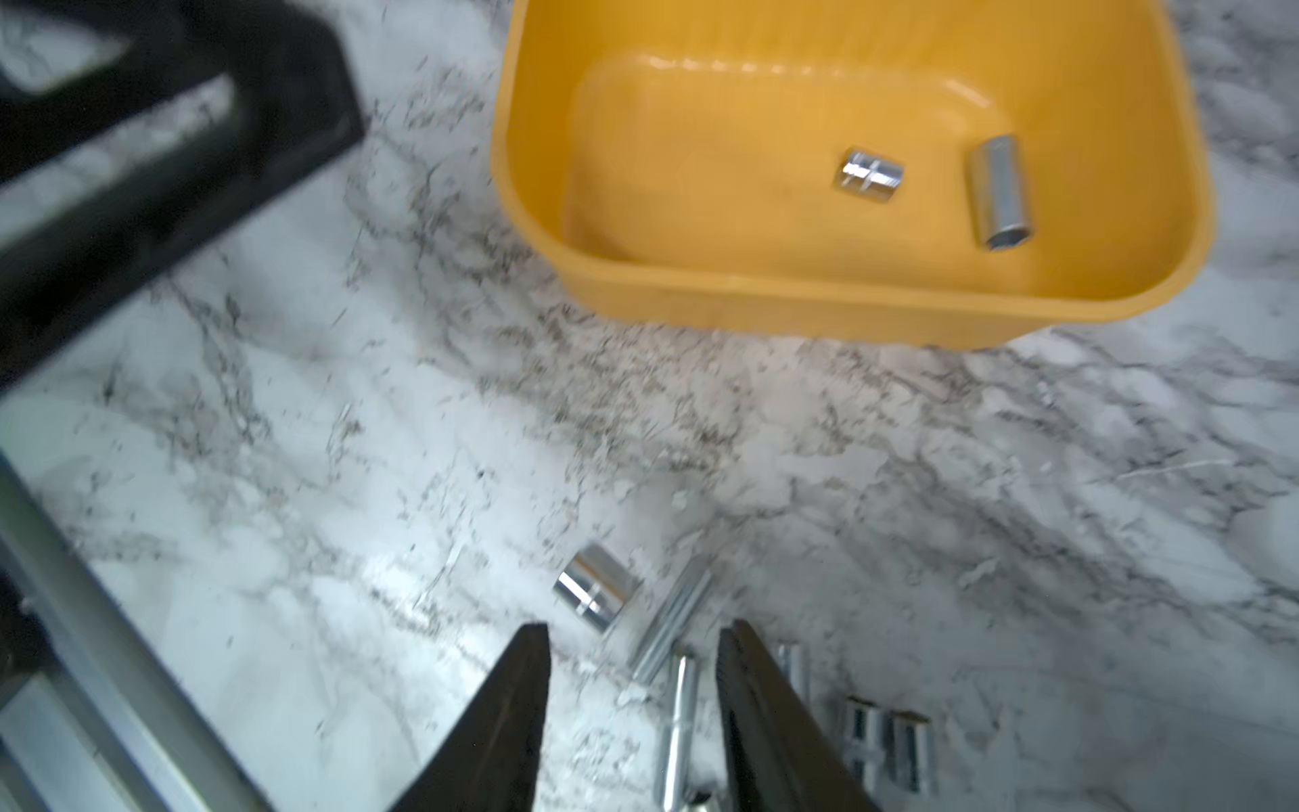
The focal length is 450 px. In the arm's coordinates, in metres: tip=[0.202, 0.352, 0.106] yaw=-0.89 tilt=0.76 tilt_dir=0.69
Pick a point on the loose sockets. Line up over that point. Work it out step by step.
Loose sockets: pixel (599, 588)
Spot straight below the gripper: (636, 601)
Error right in the image ≈ -0.015 m
Error up in the image ≈ 0.003 m
Image right, in the arm's axes = (cos(yaw), sin(yaw)) = (cos(-0.89), sin(-0.89)) = (0.629, -0.777)
Image up, in the arm's axes = (-sin(yaw), cos(yaw)) = (0.777, 0.629)
Move = error right × image right + error up × image up = -0.015 × (0.629, -0.777) + 0.003 × (0.777, 0.629) = (-0.007, 0.014) m
Goal = tip + move = (0.202, 0.352) + (-0.007, 0.014) = (0.195, 0.366) m
Length of the move = √((-0.007)² + 0.014²) = 0.016 m
Already lined up (within 0.02 m)? 0.016 < 0.02, so yes
